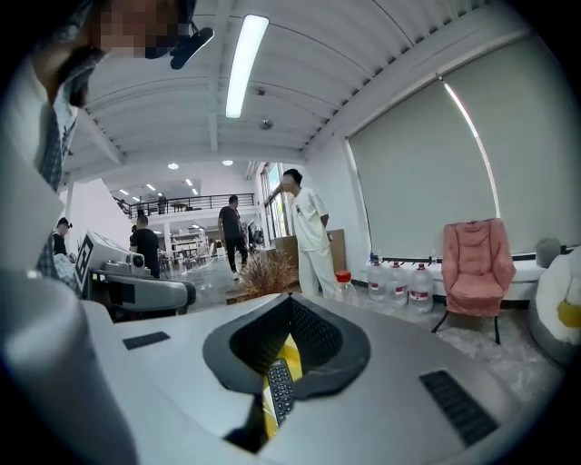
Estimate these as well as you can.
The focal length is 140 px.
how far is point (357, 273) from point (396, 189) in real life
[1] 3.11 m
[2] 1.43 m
2
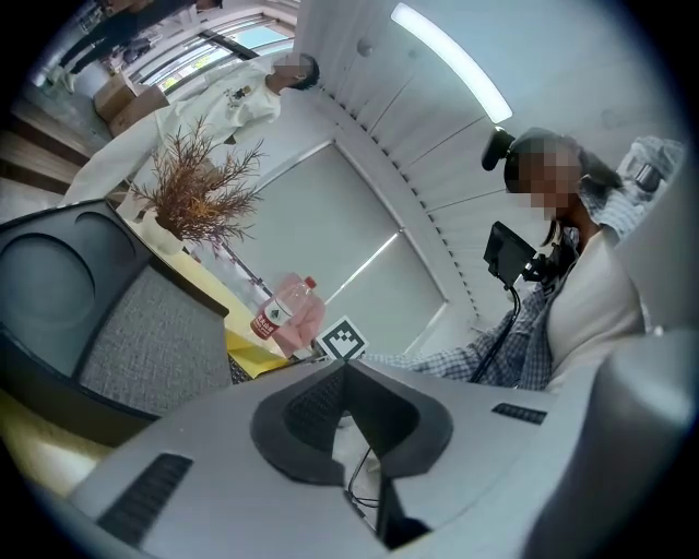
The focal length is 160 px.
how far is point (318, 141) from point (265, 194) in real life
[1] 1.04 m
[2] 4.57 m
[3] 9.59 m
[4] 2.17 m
1
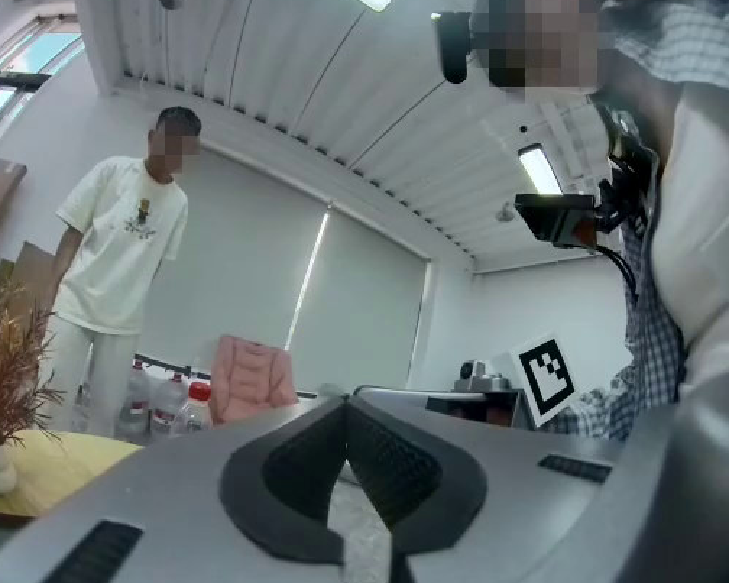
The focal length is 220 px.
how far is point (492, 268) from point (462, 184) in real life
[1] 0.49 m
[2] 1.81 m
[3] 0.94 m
2
